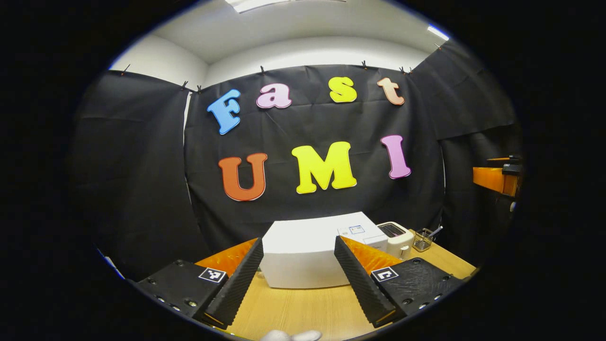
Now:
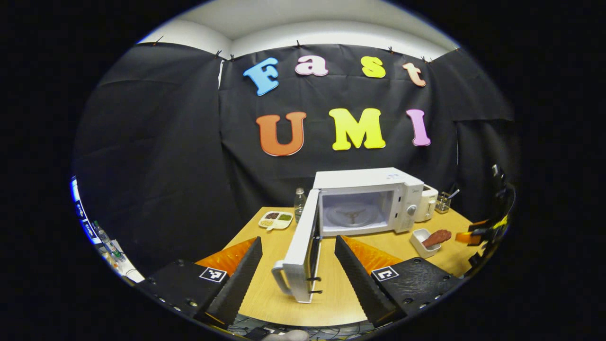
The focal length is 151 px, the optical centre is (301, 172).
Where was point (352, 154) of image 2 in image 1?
[318, 196]
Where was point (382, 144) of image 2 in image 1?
[353, 182]
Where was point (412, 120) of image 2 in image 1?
[388, 148]
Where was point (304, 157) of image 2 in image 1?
[267, 201]
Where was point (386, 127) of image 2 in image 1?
[357, 161]
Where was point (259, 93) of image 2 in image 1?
[221, 131]
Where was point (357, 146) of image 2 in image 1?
[323, 187]
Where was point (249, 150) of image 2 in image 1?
[214, 193]
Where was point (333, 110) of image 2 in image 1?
[296, 148]
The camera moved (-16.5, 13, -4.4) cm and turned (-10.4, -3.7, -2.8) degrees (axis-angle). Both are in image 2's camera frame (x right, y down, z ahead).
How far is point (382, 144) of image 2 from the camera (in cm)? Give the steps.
In image 1: (353, 182)
Lens distortion: too large to triangulate
Depth by eye ≈ 86.3 cm
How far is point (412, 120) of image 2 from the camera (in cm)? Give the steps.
In image 1: (388, 148)
Lens distortion: too large to triangulate
Depth by eye ≈ 77.5 cm
